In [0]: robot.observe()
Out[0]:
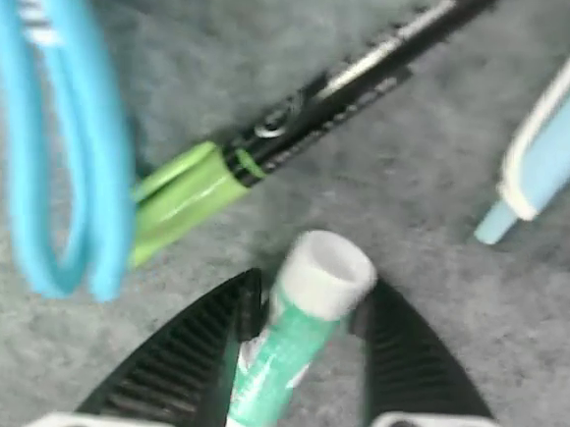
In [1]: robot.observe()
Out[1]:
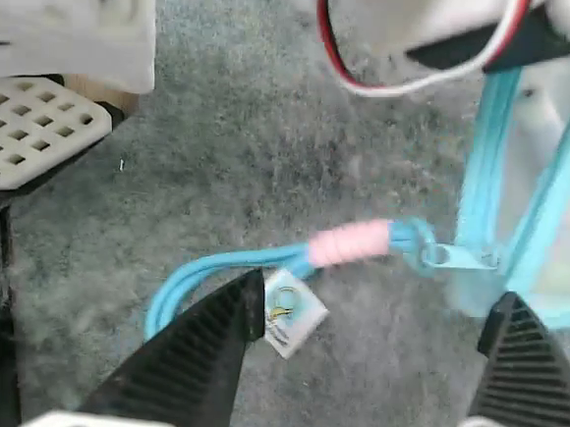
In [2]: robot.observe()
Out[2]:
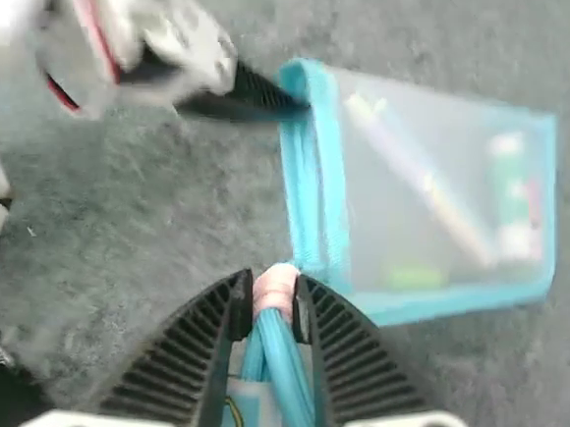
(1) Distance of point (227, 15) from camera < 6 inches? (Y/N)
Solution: N
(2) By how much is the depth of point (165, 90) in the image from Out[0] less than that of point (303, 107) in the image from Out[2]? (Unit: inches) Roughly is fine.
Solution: 5 inches
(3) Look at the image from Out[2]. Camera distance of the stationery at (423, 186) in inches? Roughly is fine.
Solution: 10 inches
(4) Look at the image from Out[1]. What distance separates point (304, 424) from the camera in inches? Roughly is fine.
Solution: 9 inches
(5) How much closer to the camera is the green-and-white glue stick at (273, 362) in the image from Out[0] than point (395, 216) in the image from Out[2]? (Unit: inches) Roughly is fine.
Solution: 5 inches
